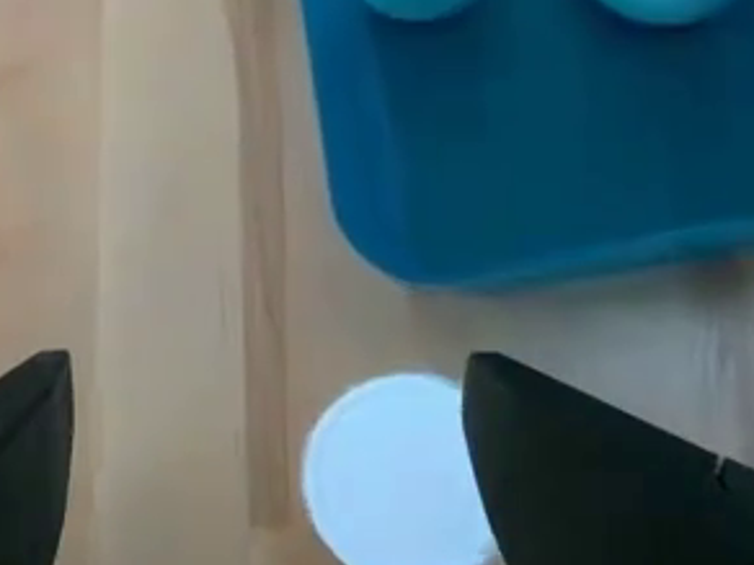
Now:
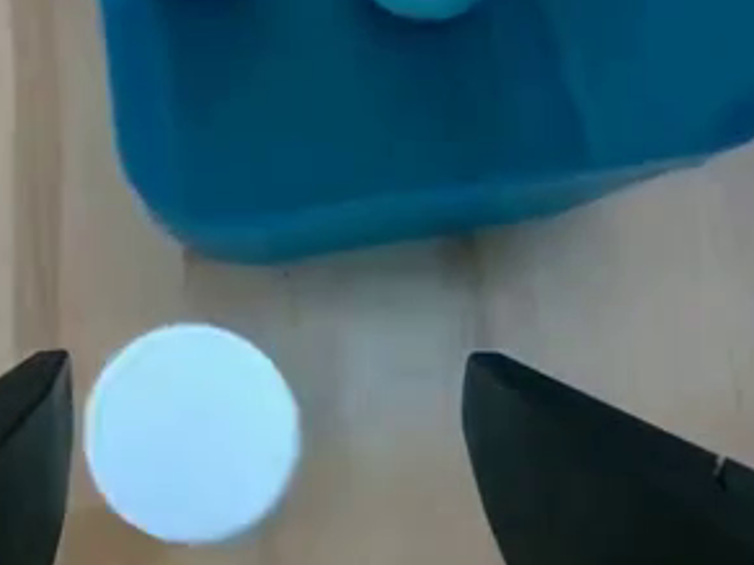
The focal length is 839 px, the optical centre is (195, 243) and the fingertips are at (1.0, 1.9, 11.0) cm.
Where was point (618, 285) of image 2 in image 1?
out of view
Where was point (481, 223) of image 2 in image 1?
[742, 246]
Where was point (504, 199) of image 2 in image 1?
out of view
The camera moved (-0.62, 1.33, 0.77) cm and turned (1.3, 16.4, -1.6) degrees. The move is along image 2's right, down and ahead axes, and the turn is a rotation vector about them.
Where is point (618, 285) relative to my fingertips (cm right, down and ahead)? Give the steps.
In image 1: out of view, so can't triangulate
Estimated depth ≈ 21.0 cm
Right of the camera = (x − centre x) × depth ÷ focal length = (618 − 195) × 21.0 ÷ 839 = 10.6 cm
Down from the camera = (y − centre y) × depth ÷ focal length = (285 − 243) × 21.0 ÷ 839 = 1.1 cm
Offset = (right, down, depth) − fingertips = (10.6, 1.1, 21.0) − (1.0, 1.9, 11.0) = (9.6, -0.8, 10.0) cm
Between the fingers? no
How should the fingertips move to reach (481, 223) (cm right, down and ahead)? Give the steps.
In image 1: (742, 246)
Lens distortion: small
Corrected for the turn = (742, 246) rotated by (-1.3, -16.4, 1.6) degrees = (446, 274)
Parallax in y = 274 − 223 = 51 px
Pixels from centre = 274 − 243 = 31 px
Depth = (focal length × move down − pixels from centre × move ahead) ÷ parallax = (839 × 1.33 − 31 × 0.77) ÷ 51 = (1115.87 − 23.87) ÷ 51 = 1092 ÷ 51 = 21.4 cm
Right of the camera = (x − centre x) × depth ÷ focal length = (481 − 195) × 21.4 ÷ 839 = 7.3 cm
Down from the camera = (y − centre y) × depth ÷ focal length = (223 − 243) × 21.4 ÷ 839 = -0.5 cm
Offset = (right, down, depth) − fingertips = (7.3, -0.5, 21.4) − (1.0, 1.9, 11.0) = (6.3, -2.4, 10.4) cm
Between the fingers? no
